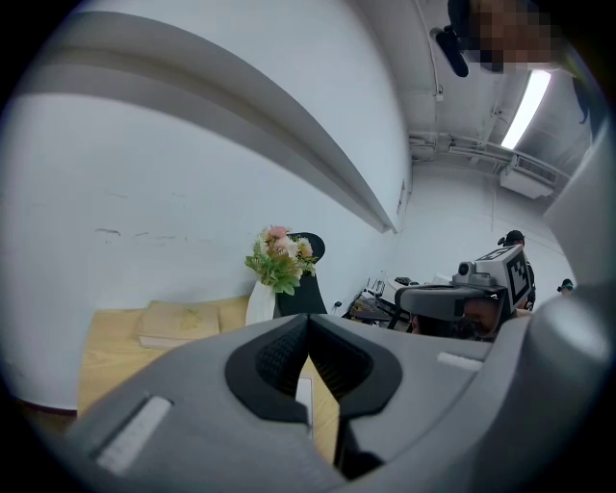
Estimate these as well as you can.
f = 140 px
- pixel 328,151 depth (centimeters): 61.6
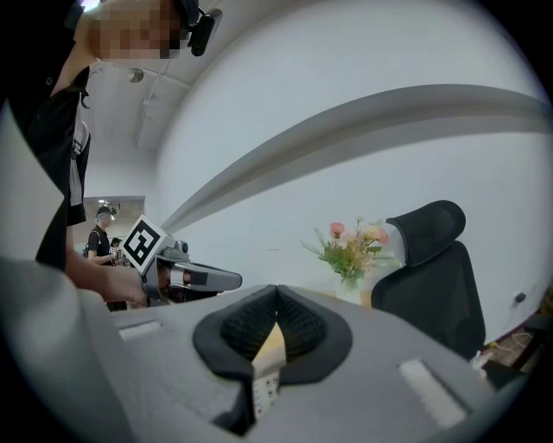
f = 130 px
- pixel 222,257 depth (centimeters): 105.3
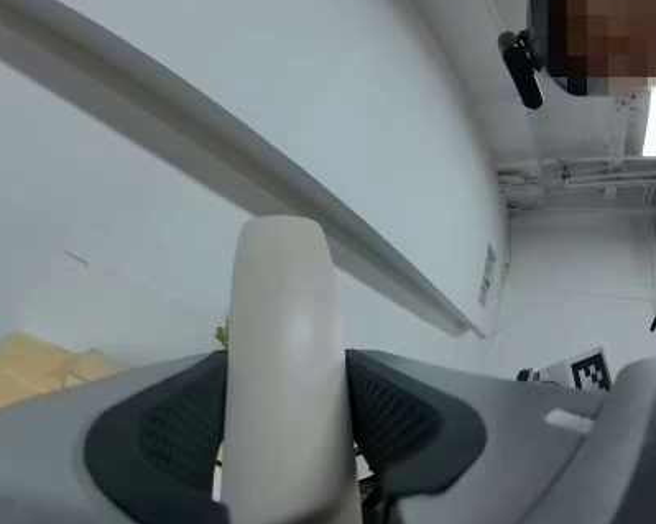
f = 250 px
- the handset located at 288,376 depth (centimeters): 8.5
